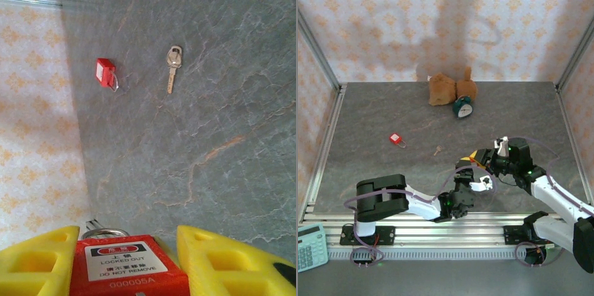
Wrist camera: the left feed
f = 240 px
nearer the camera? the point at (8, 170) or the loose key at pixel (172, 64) The loose key at pixel (172, 64) is closest.
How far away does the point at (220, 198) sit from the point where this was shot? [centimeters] About 24.3 cm.
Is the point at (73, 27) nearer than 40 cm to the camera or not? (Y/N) N.
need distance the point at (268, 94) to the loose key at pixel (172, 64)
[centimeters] I get 12.2 cm.
